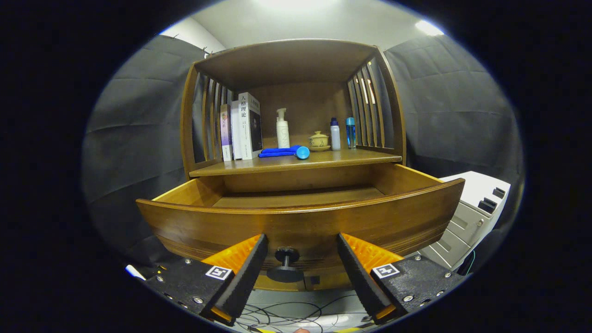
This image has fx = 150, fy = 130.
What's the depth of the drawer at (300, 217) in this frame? 5.3 inches
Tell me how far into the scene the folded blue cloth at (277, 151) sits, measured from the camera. 19.7 inches
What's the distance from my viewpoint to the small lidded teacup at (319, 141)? 20.5 inches
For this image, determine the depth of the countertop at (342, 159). 12.4 inches
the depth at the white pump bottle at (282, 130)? 20.7 inches
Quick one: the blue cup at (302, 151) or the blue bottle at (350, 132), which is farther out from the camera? the blue bottle
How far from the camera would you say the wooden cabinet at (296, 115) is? 23.8 inches
